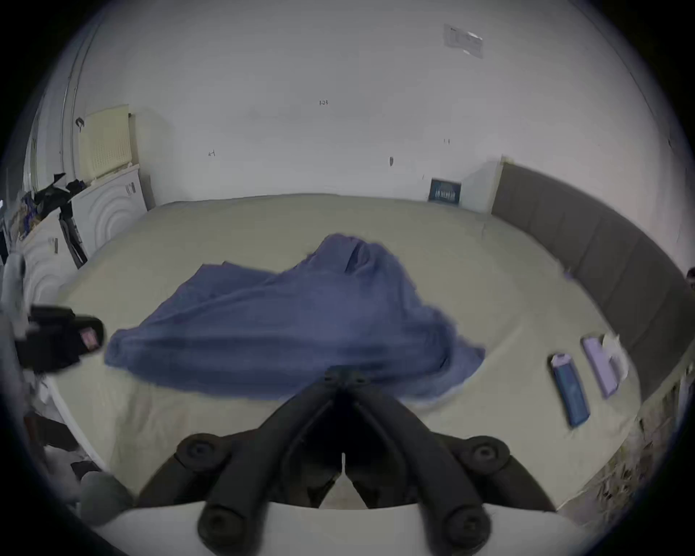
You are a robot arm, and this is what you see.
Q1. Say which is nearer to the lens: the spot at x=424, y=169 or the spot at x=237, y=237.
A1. spot at x=237, y=237

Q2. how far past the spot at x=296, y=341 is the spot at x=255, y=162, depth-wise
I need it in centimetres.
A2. 63.8

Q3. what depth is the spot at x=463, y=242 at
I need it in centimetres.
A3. 54.6

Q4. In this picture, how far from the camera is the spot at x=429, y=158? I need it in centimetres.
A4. 85.9

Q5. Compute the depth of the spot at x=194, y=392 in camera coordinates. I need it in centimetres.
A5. 18.9

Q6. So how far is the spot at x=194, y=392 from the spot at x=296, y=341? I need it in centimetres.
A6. 15.8

